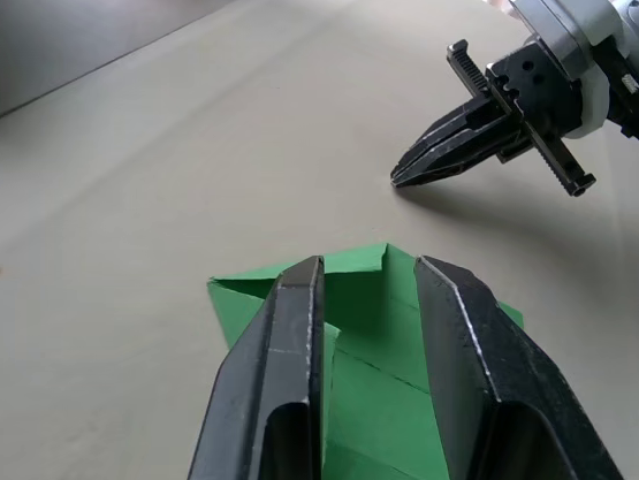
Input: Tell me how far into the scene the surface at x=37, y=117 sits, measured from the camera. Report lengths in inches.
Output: Depth: 9.1 in.
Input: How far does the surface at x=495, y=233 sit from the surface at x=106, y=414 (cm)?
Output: Around 22.7 cm.
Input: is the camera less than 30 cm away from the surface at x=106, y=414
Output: Yes.
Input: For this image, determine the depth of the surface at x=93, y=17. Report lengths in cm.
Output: 30.1 cm.
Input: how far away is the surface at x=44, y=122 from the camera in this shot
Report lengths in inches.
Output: That's 9.0 in.
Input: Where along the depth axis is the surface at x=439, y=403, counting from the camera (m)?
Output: The depth is 0.078 m.
